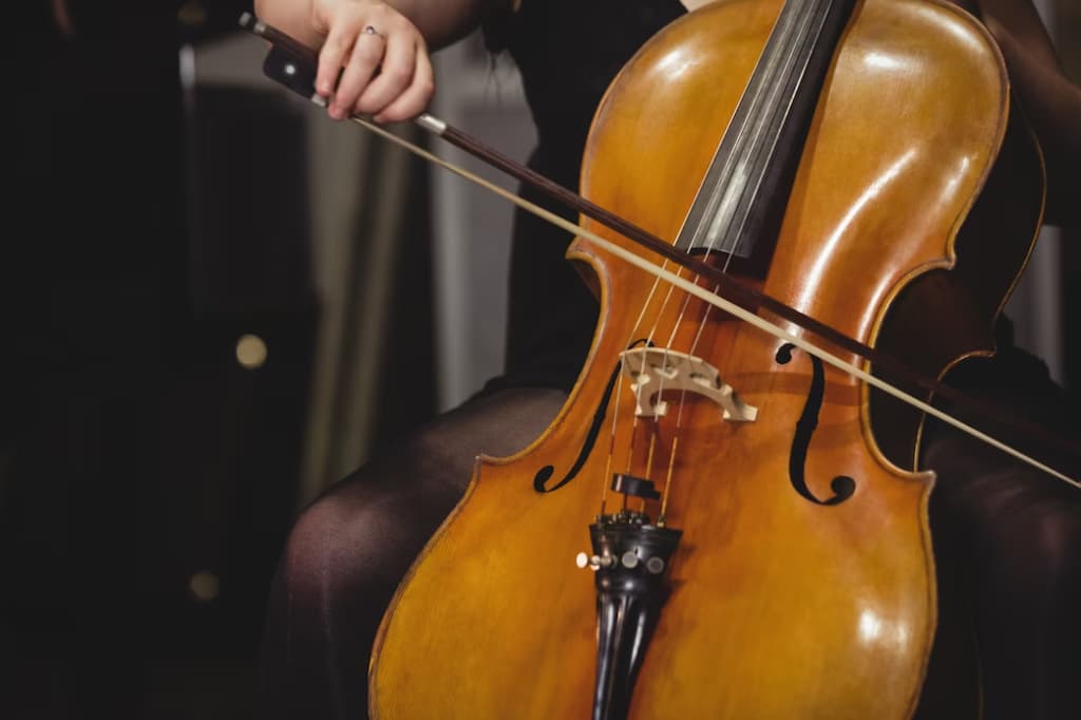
At what distance from the camera does the cello bridge seen at <678, 377> appear? Answer in inches.
The cello bridge seen at <678, 377> sits about 40.5 in away.

Camera distance of the f-hole seen at <807, 434>? Answer in inches.
40.5 in, roughly.

Is it the case that the point at <911, 136> is closer to the camera than the point at <662, 8>? Reply YES or NO.
YES

Does the point at <283, 592> or the point at <871, 482> sit farther from the camera?
The point at <283, 592>, I'd say.

Tell me the distance between the f-hole seen at <807, 434> and the cello bridge seen at <678, 377>. Answer in inches.
The distance is about 3.6 in.

What's the 3D distance the point at <662, 8> to the point at <911, 136>? Answer in inches.
Best guess: 13.8 in.

